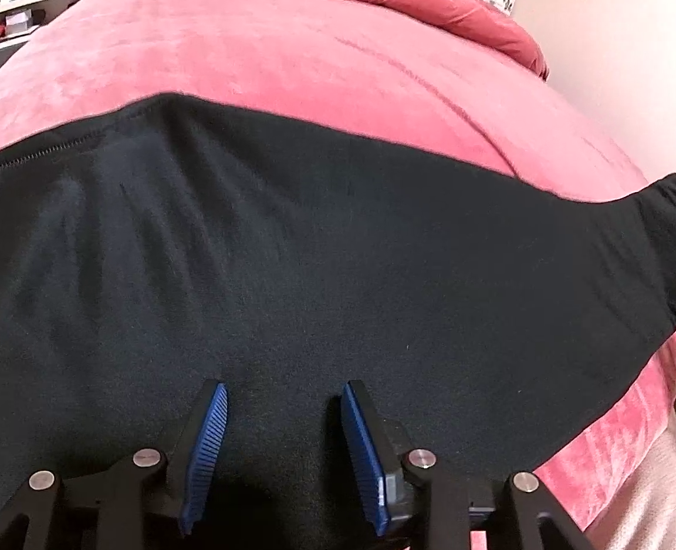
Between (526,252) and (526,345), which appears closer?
(526,345)

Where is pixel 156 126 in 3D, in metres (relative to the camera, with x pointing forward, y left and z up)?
(0.176, 0.100, 0.087)

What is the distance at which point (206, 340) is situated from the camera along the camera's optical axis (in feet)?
0.40

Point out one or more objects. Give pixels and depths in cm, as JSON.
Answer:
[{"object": "pink bed", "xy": [292, 76], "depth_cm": 30.2}]

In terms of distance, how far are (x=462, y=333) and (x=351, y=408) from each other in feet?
0.28

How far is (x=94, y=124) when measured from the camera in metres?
0.16

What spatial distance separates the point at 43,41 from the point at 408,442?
62.4cm

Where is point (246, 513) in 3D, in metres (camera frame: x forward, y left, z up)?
(0.095, 0.027, -0.077)

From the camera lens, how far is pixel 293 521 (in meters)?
0.10

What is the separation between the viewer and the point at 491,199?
9.64 inches

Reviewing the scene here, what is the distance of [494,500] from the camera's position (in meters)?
0.07

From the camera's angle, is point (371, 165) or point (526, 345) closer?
point (526, 345)

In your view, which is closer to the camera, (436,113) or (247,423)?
(247,423)

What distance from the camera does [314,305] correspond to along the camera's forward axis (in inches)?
5.82

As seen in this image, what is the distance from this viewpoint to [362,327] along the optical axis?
150 mm

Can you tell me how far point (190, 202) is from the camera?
154 millimetres

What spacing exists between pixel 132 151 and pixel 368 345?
0.15 meters

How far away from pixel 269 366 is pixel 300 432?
0.03 m
